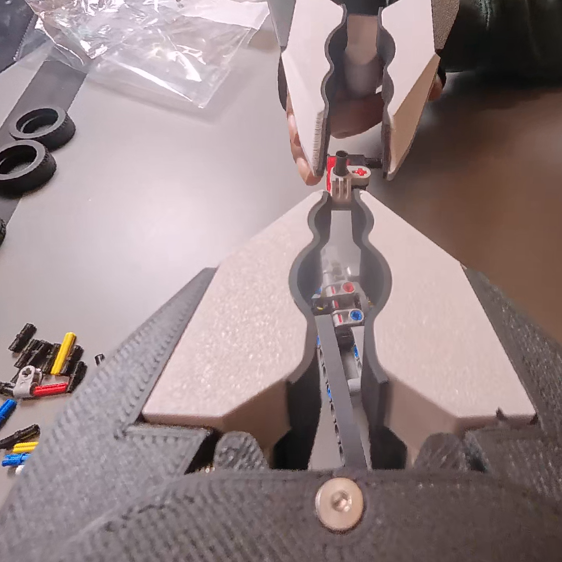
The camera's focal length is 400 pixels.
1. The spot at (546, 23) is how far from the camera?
It's about 277 millimetres away.
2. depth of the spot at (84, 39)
Its depth is about 351 millimetres.
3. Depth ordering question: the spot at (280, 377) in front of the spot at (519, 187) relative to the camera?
yes
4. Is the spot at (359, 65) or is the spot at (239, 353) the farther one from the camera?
The spot at (359, 65) is further.
